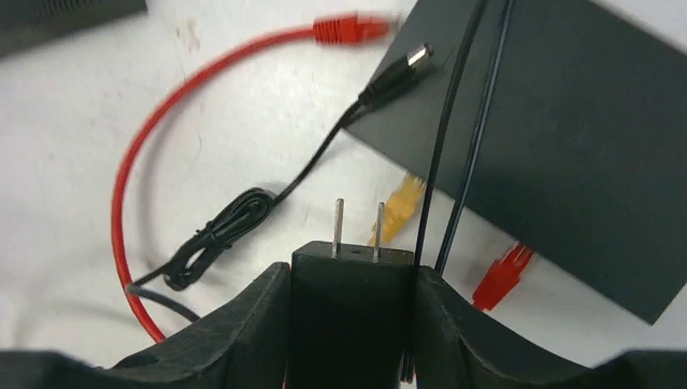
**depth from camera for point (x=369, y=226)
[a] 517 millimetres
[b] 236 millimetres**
b

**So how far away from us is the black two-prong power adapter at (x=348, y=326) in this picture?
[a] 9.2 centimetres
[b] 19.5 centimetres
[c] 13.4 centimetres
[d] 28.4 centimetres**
c

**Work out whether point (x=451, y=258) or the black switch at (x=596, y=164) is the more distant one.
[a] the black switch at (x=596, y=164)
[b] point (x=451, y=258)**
b

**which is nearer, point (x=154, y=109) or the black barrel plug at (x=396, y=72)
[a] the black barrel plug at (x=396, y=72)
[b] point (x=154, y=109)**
a

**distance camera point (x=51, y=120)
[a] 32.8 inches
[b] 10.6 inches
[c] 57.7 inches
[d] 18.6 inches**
b

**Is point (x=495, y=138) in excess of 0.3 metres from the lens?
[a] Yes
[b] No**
b

